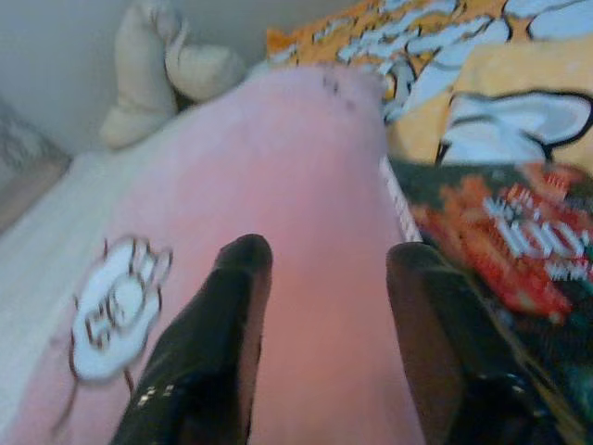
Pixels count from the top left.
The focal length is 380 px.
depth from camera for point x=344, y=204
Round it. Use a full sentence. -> In camera coordinates, point x=344, y=204 has a depth of 8 in.
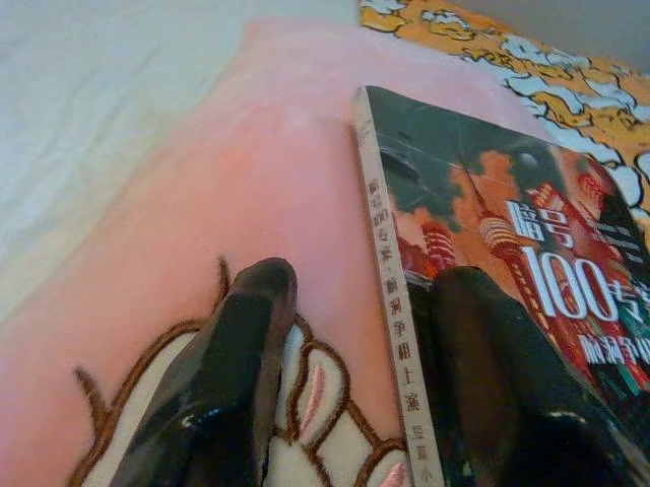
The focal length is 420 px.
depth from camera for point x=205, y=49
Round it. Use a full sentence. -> In camera coordinates, point x=205, y=49 has a depth of 19 in.
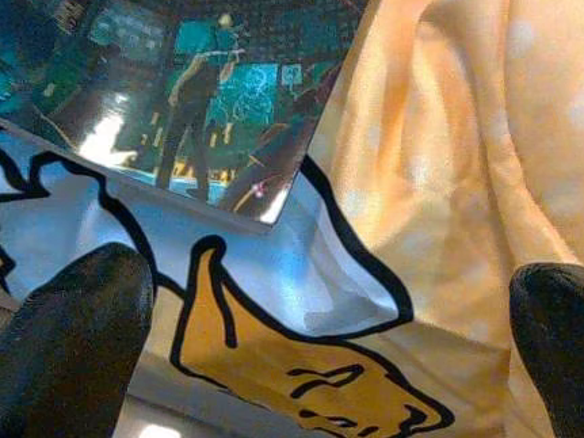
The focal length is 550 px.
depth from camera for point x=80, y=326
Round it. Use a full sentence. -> In camera coordinates, point x=80, y=326 has a depth of 3 in.
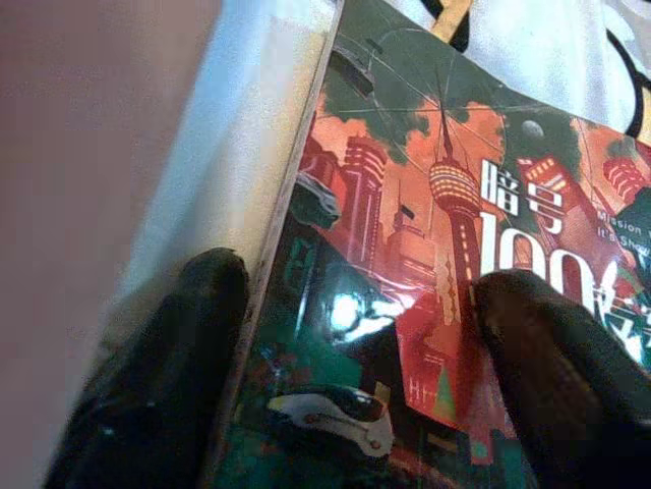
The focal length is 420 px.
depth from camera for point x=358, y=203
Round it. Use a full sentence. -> In camera coordinates, point x=358, y=203 has a depth of 4 in.
